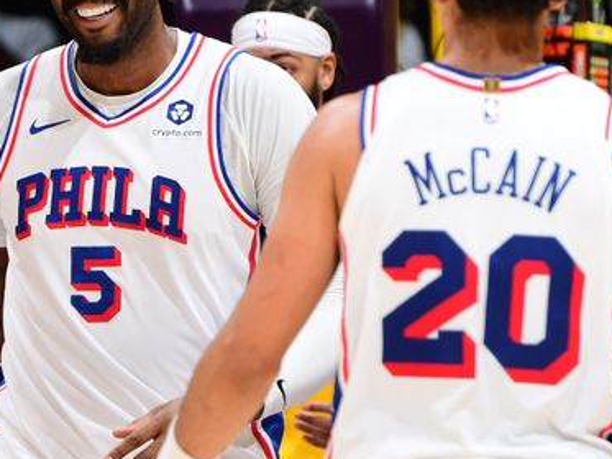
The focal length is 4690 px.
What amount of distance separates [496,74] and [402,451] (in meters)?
0.67

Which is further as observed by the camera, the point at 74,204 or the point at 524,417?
the point at 74,204

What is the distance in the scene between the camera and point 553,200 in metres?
7.52

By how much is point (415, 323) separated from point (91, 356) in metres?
1.79

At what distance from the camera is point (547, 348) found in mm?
7494

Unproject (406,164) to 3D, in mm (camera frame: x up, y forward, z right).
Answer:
(104, 7554, 161)

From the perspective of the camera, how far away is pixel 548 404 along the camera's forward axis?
7.51 metres

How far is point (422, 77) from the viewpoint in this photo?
7.74 m

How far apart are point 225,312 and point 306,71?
195cm

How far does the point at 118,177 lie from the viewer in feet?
30.1

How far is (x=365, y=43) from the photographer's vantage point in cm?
1226

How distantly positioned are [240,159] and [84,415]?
0.59m

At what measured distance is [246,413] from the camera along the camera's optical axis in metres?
7.87

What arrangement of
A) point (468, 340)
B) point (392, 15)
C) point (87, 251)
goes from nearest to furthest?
1. point (468, 340)
2. point (87, 251)
3. point (392, 15)

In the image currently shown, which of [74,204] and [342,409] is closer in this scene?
[342,409]

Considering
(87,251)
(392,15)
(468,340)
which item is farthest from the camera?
(392,15)

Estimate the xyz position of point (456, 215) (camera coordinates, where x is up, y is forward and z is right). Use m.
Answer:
(0.02, 7.48, 0.24)

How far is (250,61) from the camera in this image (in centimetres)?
949

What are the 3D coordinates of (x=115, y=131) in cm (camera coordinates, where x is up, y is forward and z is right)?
(19, 930, -38)

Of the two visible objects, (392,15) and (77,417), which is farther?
(392,15)

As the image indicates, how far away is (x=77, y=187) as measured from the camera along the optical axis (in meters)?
9.22

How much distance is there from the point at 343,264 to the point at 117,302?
150 centimetres

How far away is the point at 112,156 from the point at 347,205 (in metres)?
1.71
